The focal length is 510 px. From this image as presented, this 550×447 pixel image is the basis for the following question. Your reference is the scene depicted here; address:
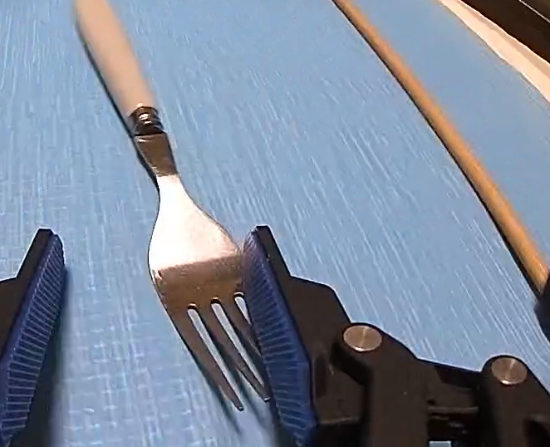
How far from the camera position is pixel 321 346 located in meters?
0.09

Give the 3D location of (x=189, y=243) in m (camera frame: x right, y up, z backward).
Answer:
(-0.022, -0.005, -0.132)

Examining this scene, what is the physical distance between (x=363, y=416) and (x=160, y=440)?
4.9cm

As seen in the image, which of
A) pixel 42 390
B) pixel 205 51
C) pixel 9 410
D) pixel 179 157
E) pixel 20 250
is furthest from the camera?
pixel 205 51

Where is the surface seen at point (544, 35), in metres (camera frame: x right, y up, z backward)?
(0.189, 0.111, -0.296)

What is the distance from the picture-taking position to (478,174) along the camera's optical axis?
0.561 feet

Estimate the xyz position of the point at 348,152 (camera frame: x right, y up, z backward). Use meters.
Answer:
(0.025, 0.023, -0.171)

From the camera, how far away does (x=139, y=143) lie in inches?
5.88

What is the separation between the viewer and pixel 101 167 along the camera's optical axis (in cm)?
14.6

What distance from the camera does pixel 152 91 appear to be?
0.563 ft

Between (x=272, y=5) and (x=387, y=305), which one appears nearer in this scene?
(x=387, y=305)

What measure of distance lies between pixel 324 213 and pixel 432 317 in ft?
0.15

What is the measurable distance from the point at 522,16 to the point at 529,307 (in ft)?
0.83

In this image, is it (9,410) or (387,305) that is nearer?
(9,410)

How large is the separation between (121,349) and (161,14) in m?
0.15

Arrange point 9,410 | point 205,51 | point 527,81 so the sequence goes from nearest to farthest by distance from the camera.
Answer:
point 9,410
point 205,51
point 527,81

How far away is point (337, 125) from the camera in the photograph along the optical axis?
7.04 inches

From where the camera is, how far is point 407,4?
0.841 ft

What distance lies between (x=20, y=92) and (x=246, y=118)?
0.08 meters

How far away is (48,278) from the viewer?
10.3 centimetres

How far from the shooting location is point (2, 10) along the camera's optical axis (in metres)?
0.19

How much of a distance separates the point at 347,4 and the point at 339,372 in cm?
20.5

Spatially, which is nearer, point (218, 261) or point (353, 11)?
point (218, 261)
